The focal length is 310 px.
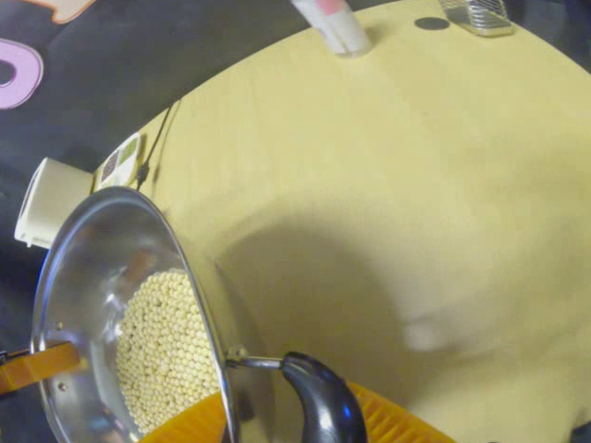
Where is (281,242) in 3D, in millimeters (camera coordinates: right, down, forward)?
(-10, 17, 208)

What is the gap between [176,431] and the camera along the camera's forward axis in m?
0.08

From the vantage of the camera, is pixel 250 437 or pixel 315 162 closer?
pixel 250 437

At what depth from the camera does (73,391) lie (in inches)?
7.73

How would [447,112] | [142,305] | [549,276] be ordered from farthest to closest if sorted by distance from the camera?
[142,305] > [447,112] > [549,276]

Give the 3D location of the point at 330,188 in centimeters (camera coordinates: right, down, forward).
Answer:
(2.4, -2.6, 20.4)

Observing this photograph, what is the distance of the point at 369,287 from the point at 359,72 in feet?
0.69

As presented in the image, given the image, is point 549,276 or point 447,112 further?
point 447,112

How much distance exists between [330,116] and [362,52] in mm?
100

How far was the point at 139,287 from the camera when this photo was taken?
0.760ft

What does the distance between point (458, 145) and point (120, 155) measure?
493 mm

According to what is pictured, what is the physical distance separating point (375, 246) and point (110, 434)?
312 millimetres

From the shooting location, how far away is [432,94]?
19.4 centimetres

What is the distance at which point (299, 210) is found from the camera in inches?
8.29

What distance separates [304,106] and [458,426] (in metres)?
0.29

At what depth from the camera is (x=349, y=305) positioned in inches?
6.60

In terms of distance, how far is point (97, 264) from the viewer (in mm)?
219

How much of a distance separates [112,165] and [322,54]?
395mm

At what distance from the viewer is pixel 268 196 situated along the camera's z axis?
23.0 cm

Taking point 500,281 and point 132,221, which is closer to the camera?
point 500,281

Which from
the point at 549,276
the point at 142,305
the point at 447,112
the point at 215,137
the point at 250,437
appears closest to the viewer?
the point at 250,437

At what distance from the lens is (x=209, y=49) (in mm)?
388

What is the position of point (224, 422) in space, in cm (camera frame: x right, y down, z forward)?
(-2.7, 8.5, 8.7)
